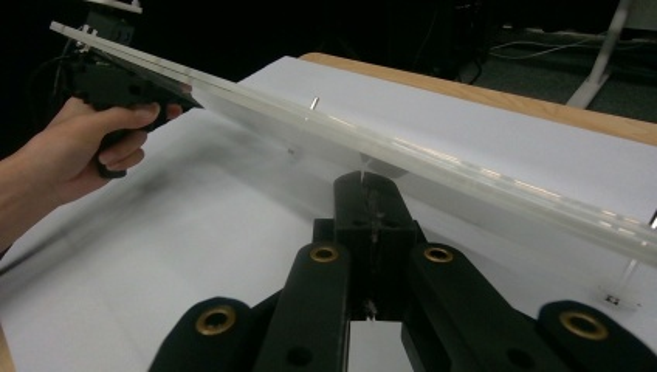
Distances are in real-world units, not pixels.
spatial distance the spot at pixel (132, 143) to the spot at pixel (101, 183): 0.057 m
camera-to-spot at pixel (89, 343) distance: 0.266 m
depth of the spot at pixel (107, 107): 0.288 m
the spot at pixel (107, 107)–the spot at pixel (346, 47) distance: 1.556 m
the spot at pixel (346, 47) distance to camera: 1.685 m
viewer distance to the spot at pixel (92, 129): 0.284 m
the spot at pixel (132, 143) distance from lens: 0.317 m
